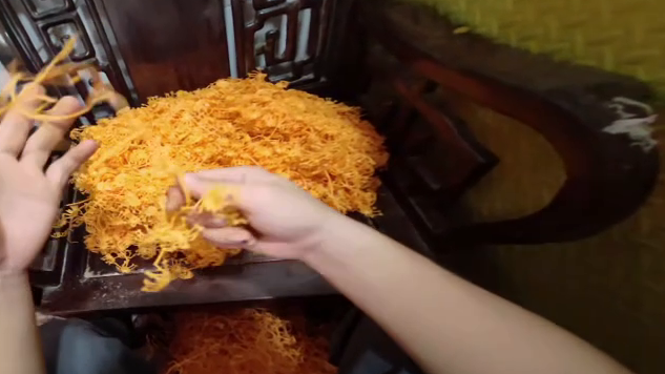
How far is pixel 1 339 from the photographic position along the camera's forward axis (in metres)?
0.14

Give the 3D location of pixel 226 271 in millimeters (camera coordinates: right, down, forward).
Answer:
(-135, 168, 505)

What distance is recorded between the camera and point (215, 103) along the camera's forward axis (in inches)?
20.30

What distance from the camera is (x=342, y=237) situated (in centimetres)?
25.9

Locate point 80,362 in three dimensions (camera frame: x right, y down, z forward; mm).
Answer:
(-211, 223, 230)

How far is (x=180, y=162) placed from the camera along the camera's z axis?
456 mm

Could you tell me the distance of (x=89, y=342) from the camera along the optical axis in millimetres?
258

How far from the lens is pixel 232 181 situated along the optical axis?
0.25 meters

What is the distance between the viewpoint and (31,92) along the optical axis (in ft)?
0.60

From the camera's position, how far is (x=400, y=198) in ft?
2.03

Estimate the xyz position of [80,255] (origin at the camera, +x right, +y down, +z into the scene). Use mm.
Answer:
(-390, 144, 454)

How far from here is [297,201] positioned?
0.795 feet
